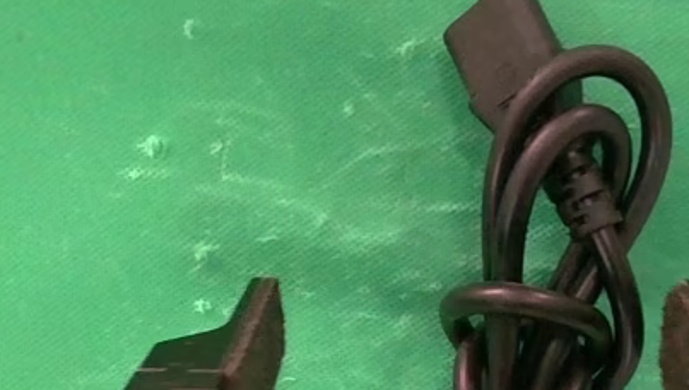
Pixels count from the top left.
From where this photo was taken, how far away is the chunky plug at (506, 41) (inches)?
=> 6.6
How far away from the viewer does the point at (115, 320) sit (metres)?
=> 0.204
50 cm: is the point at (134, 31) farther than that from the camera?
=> no
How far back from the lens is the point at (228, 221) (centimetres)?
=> 19.9
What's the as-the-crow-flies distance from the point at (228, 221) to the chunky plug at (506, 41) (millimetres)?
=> 84
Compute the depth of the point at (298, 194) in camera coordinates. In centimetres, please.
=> 19.7
